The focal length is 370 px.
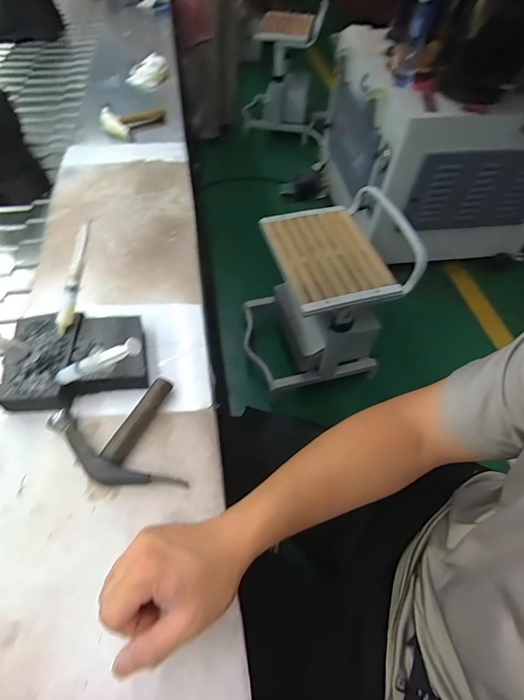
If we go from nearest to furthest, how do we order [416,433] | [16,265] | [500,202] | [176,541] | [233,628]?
[176,541], [233,628], [416,433], [16,265], [500,202]

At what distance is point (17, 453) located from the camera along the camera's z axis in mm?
409

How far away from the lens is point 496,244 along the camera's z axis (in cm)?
159.6

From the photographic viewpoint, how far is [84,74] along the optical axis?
1110 mm

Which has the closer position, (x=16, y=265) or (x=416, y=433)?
(x=416, y=433)

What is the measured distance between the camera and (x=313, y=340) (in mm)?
1102

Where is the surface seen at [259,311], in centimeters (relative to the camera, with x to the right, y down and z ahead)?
(-1.0, -14.1, 135.9)

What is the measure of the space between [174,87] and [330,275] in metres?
0.703

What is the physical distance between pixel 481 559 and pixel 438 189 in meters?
1.336

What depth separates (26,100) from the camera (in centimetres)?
106.1

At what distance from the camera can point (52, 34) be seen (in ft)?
4.761

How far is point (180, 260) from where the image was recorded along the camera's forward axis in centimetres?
59.4

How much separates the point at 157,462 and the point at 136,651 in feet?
0.554

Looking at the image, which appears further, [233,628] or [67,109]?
[67,109]

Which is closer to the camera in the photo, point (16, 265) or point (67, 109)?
point (16, 265)

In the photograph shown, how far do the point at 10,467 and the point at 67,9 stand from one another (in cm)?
236.8

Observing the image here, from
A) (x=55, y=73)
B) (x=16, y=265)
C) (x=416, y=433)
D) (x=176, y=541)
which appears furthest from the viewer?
(x=55, y=73)

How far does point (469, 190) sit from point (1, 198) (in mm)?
1451

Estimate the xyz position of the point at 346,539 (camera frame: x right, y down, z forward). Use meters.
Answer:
(0.118, 0.265, 0.514)

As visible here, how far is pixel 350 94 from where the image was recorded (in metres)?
1.505

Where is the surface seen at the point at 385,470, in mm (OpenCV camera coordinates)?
(132, 129, 393)

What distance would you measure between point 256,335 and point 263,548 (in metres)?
1.009

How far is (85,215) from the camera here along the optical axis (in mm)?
641
